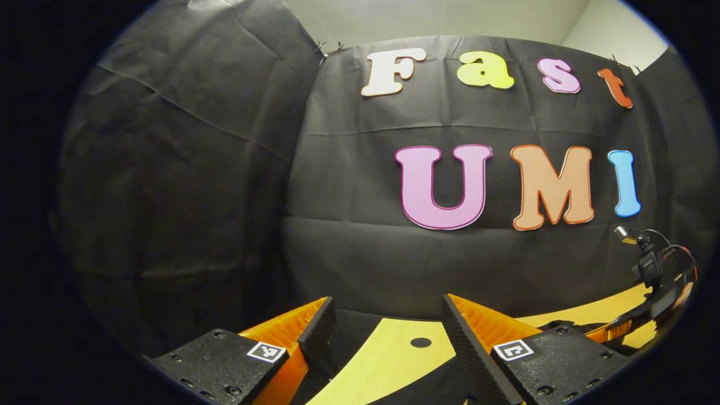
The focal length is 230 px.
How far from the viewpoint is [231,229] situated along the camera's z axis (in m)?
0.560

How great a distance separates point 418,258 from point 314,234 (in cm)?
37.4

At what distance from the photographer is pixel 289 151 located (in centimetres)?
83.2

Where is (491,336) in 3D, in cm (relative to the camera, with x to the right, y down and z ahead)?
(6.3, 8.0, 7.8)

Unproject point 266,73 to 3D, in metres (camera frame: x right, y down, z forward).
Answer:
(-0.348, -0.501, 0.606)

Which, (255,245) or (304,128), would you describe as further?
(304,128)

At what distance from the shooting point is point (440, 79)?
0.703 metres

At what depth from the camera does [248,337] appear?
8.1cm

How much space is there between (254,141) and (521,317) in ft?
3.554

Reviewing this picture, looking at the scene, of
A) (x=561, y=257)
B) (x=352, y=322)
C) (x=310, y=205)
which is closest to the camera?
(x=561, y=257)

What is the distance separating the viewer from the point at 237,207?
58.7 cm

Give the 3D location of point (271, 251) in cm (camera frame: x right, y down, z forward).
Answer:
(-32.7, 20.3, 74.8)

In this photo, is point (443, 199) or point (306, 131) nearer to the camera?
point (443, 199)

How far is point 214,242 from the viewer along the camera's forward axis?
19.46 inches

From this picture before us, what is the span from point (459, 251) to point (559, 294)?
0.432 meters

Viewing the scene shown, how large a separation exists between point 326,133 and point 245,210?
1.572 ft

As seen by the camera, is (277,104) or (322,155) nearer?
(277,104)

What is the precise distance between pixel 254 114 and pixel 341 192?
0.435m

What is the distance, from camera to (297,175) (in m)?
0.870

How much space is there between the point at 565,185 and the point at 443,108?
0.526 m

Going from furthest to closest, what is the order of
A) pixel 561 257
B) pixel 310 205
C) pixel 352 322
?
1. pixel 310 205
2. pixel 352 322
3. pixel 561 257

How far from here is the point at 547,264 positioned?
1.581ft

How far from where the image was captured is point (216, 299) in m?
0.467
